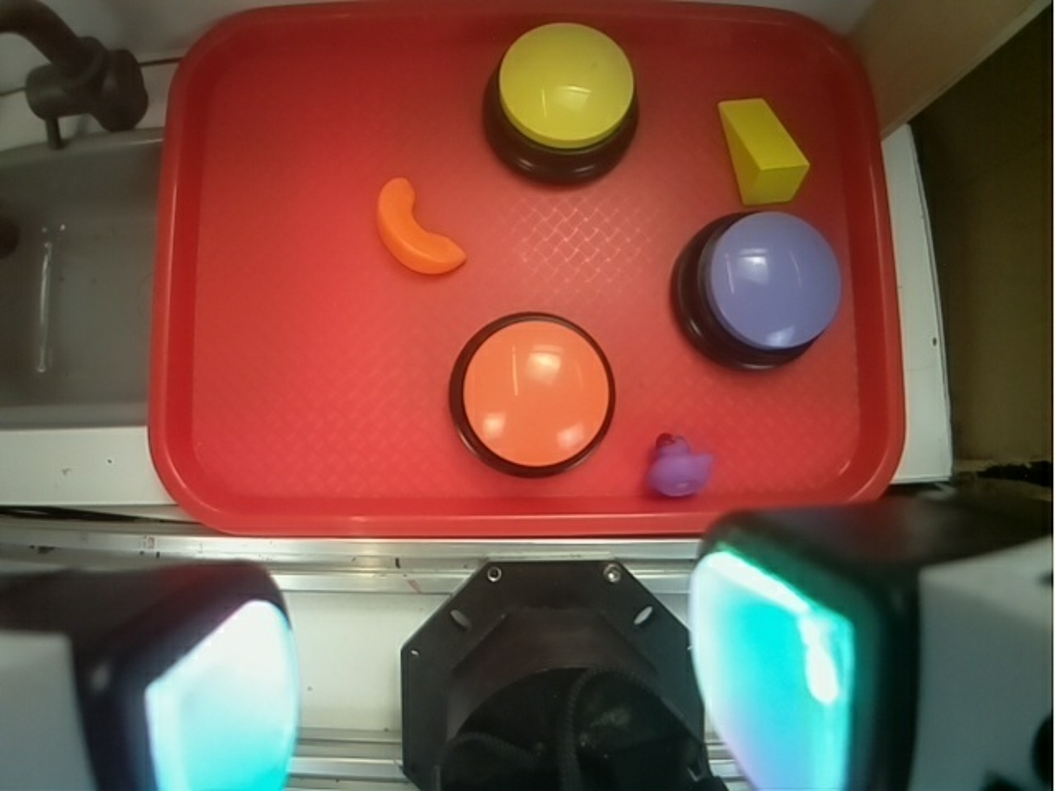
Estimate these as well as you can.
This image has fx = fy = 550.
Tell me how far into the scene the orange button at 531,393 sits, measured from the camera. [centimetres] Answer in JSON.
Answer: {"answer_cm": 27.4}
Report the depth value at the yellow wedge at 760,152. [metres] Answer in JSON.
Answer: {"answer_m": 0.298}
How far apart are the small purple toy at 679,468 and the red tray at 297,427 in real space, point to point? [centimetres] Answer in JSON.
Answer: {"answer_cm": 21.2}
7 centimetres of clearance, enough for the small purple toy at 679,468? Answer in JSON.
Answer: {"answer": true}
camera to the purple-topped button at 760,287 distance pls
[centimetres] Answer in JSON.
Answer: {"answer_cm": 28.0}
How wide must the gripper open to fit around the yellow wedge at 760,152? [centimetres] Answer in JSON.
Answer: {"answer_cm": 3.6}
